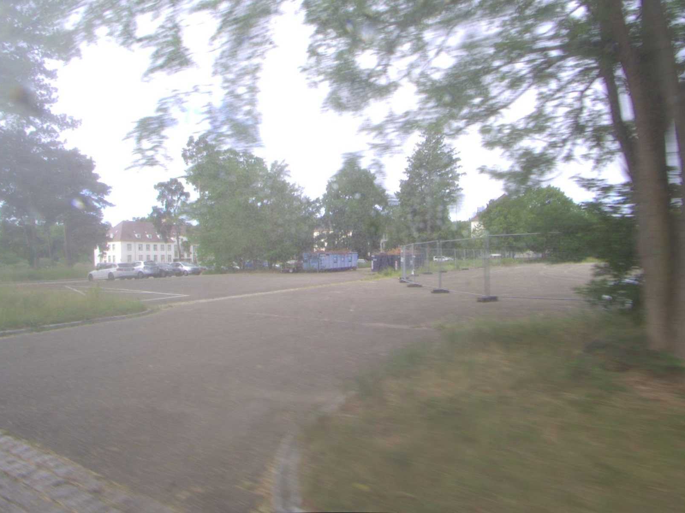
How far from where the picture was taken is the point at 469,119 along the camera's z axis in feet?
6.38

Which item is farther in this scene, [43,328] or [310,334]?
[43,328]

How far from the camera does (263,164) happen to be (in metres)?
2.89

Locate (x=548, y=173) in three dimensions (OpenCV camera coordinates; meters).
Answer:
(4.07, -1.59, 8.40)

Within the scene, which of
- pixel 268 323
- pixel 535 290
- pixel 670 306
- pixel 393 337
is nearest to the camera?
pixel 670 306

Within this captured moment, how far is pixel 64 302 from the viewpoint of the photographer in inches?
448

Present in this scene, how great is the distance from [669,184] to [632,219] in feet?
3.18

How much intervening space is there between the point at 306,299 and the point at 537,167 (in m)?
8.96

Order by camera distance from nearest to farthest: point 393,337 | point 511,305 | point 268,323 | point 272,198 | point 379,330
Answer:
point 393,337
point 379,330
point 268,323
point 511,305
point 272,198

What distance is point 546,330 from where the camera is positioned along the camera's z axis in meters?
6.03

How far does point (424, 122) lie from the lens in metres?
1.90

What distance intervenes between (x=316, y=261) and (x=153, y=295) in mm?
21752

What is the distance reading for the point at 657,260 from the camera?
13.2 ft

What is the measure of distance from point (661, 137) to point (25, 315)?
1267cm

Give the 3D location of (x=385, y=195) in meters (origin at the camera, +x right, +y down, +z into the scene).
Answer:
(0.43, -0.58, 4.20)

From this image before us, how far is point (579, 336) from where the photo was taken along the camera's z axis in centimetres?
557

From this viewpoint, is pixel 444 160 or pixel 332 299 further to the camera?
pixel 332 299

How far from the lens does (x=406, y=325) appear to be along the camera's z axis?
9.44 m

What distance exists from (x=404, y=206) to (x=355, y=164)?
65 cm

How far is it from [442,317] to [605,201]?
15.5 feet

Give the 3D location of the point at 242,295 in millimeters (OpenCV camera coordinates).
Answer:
(-4346, 1629, 18154)

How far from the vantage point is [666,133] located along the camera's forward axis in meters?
4.10

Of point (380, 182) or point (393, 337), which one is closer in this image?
point (380, 182)
